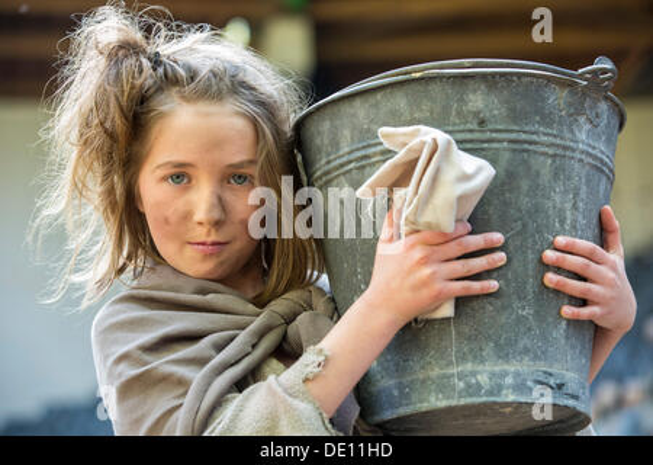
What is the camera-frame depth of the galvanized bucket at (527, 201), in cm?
273.5
